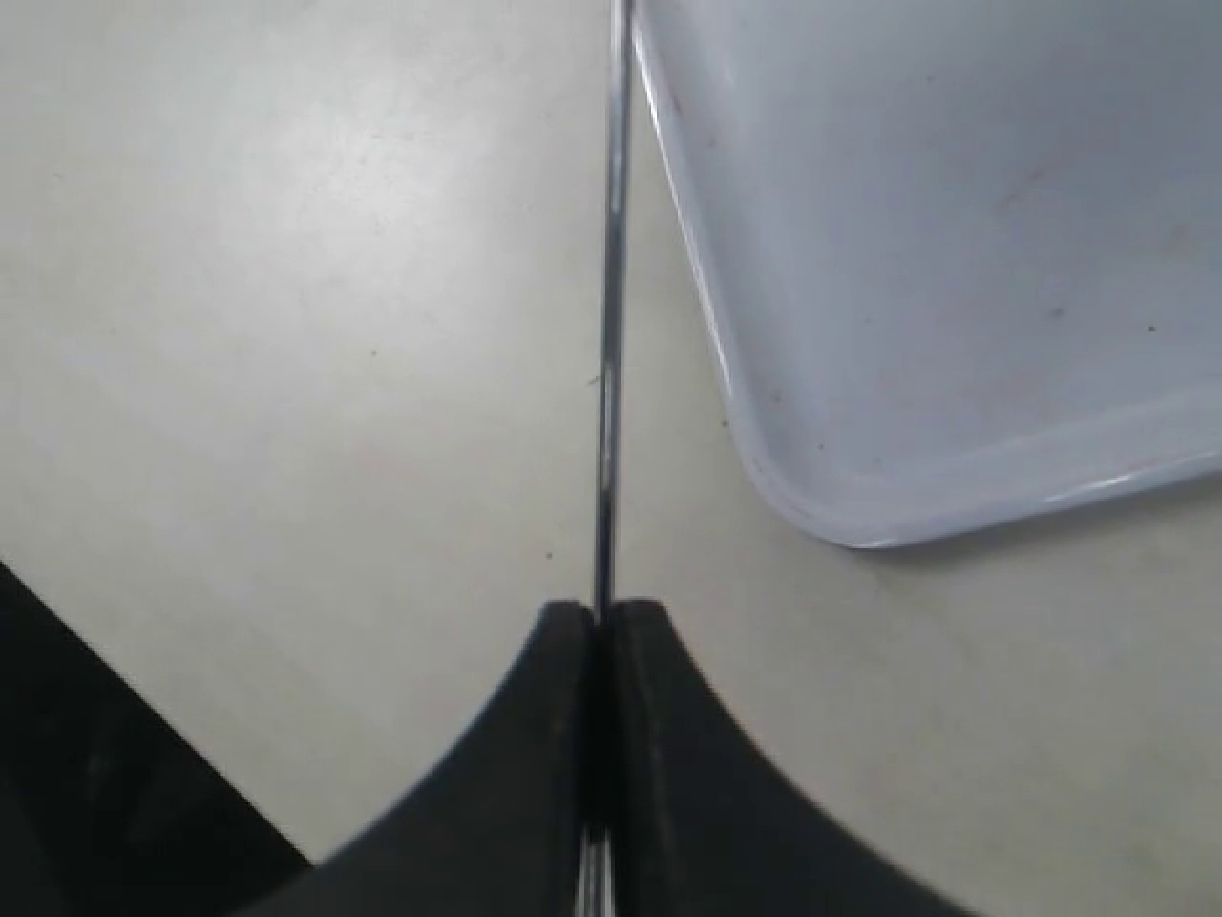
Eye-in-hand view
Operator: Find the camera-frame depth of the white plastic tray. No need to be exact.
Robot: 9in
